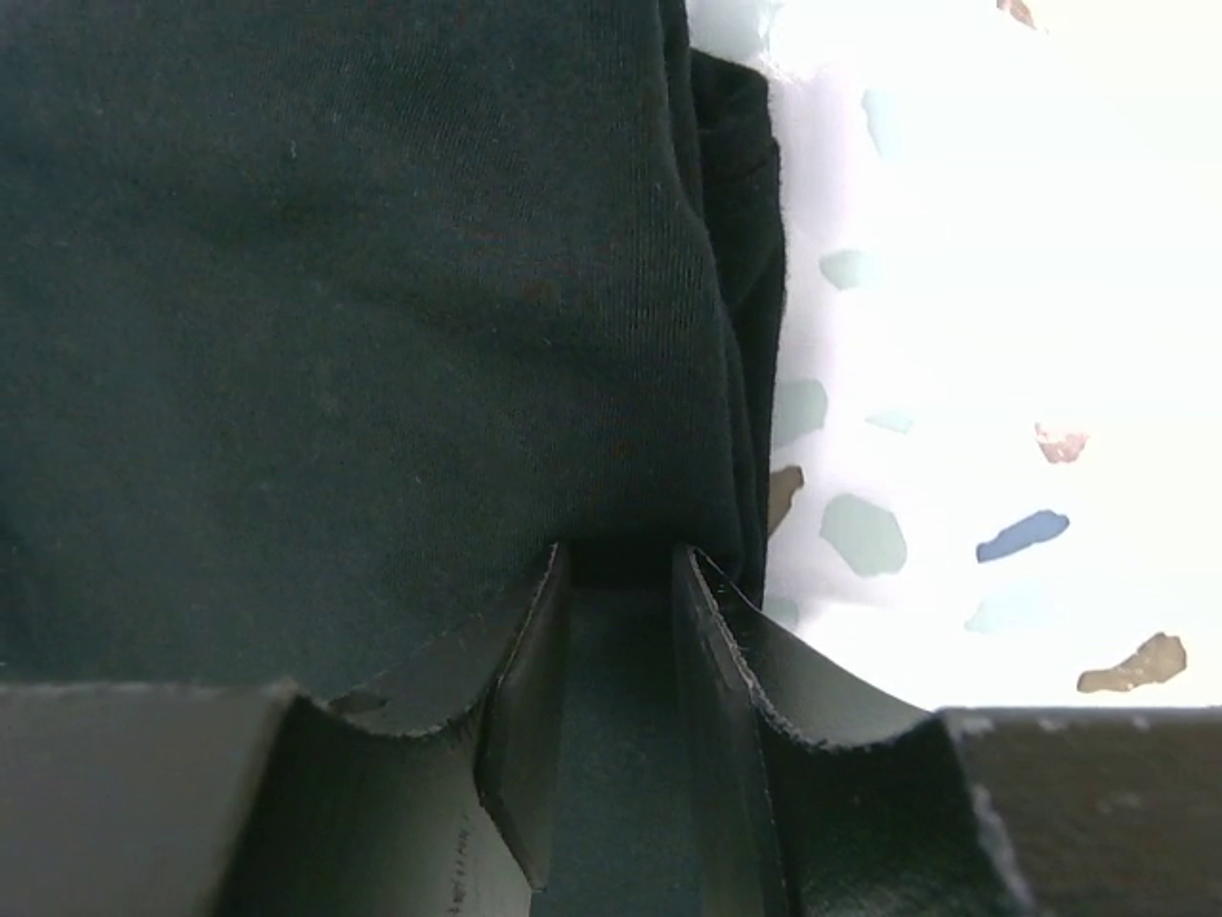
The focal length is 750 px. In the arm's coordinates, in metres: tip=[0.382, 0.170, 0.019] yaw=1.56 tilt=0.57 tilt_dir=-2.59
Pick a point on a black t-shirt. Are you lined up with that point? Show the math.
Black t-shirt: pixel (344, 287)
Going straight down, the gripper lands at: (619, 560)
Gap right in the image: about -0.054 m
Gap up in the image: about 0.050 m
Image right, in the arm's axes = (cos(yaw), sin(yaw)) = (cos(1.56), sin(1.56)) = (0.011, 1.000)
Image up, in the arm's axes = (-sin(yaw), cos(yaw)) = (-1.000, 0.011)
Move = gap right * image right + gap up * image up = -0.054 * (0.011, 1.000) + 0.050 * (-1.000, 0.011) = (-0.051, -0.053) m
Goal = tip + move = (0.382, 0.170) + (-0.051, -0.053) = (0.331, 0.117) m
Distance to move = sqrt((-0.051)^2 + (-0.053)^2) = 0.074 m
Lined up (within 0.02 m)? 0.074 >= 0.02, so no
